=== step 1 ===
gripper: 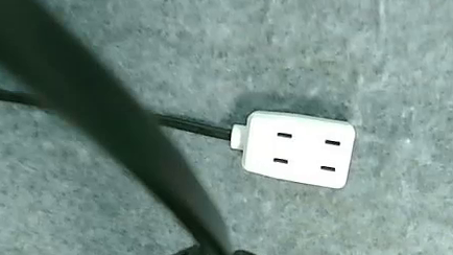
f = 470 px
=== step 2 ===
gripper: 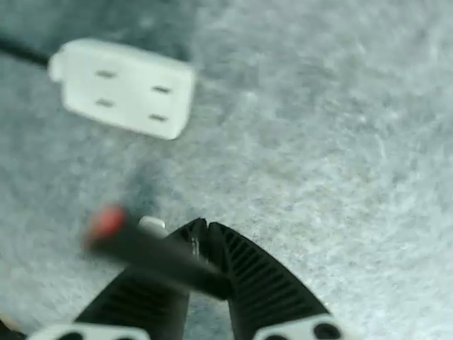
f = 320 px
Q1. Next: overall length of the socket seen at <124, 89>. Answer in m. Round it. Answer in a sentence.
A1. The longest measurement of the socket seen at <124, 89> is around 0.06 metres.

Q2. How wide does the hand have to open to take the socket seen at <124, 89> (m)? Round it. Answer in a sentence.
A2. A gripper closing on the socket seen at <124, 89> needs an opening of about 0.03 metres.

